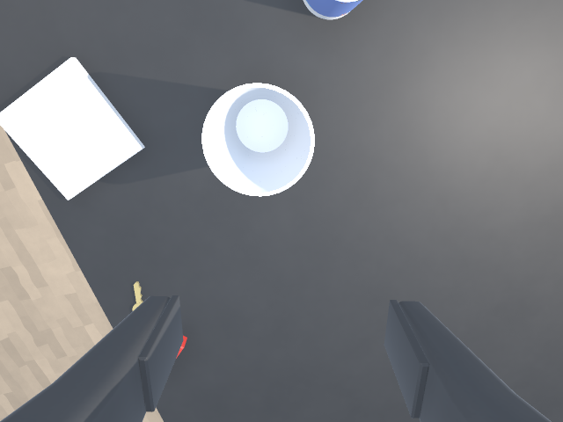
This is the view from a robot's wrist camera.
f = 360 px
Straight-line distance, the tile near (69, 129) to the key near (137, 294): 19.3 centimetres.
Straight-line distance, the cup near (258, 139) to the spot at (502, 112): 24.7 centimetres.
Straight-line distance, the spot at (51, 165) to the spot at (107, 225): 8.0 centimetres.
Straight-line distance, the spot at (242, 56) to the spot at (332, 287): 26.9 centimetres.
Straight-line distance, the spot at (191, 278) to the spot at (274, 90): 25.2 centimetres.
